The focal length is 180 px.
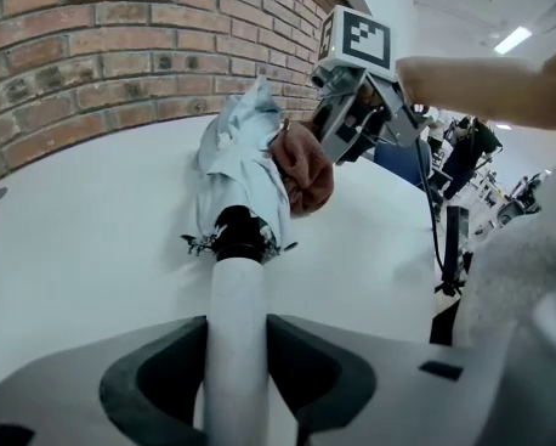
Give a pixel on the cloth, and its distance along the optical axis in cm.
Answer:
[307,165], 17.5 cm

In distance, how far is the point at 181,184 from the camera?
0.675 ft

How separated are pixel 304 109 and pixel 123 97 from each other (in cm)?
89.1

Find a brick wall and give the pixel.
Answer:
(91,22)

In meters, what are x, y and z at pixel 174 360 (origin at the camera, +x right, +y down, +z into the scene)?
(-0.040, 0.058, 0.057)

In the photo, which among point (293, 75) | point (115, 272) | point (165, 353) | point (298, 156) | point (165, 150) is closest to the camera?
point (165, 353)

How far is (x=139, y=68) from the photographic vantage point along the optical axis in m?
0.260

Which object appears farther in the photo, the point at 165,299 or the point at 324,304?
the point at 324,304

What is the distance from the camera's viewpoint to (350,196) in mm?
284

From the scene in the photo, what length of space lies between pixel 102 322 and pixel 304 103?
1.123 meters

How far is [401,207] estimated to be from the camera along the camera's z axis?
31.4 centimetres

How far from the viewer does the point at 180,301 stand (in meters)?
0.109

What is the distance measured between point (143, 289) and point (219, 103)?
0.590 meters

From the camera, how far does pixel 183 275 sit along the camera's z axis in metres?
0.124

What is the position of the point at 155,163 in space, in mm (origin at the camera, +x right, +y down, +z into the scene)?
(-180, -93, 231)

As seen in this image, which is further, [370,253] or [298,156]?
[370,253]

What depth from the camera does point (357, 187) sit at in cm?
31.5

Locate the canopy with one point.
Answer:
(238, 161)

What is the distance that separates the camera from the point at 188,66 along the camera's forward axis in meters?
0.353

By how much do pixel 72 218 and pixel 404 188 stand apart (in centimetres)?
57.9
